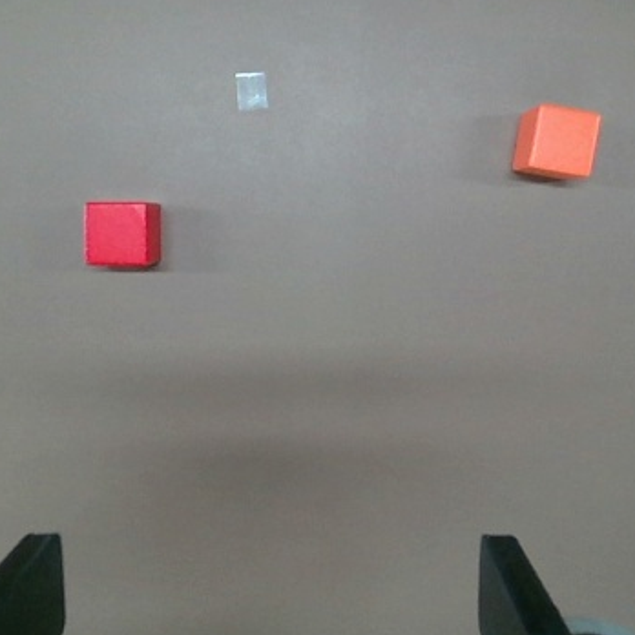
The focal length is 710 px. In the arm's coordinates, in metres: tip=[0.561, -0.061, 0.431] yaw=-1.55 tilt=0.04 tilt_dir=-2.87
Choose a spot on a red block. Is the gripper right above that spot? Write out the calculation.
Red block: at (123, 230)
Where the gripper would land: (301, 293)
Offset right in the image: about -0.136 m
Offset up in the image: about 0.058 m
Image right, in the arm's axes = (cos(yaw), sin(yaw)) = (cos(-1.55), sin(-1.55)) = (0.021, -1.000)
Image up, in the arm's axes = (-sin(yaw), cos(yaw)) = (1.000, 0.021)
Move = offset right * image right + offset up * image up = -0.136 * (0.021, -1.000) + 0.058 * (1.000, 0.021) = (0.055, 0.137) m
Target = tip + move = (0.561, -0.061) + (0.055, 0.137) = (0.616, 0.076) m
Distance to move = sqrt(0.055^2 + 0.137^2) = 0.148 m
Lined up (within 0.02 m)? 0.148 >= 0.02, so no
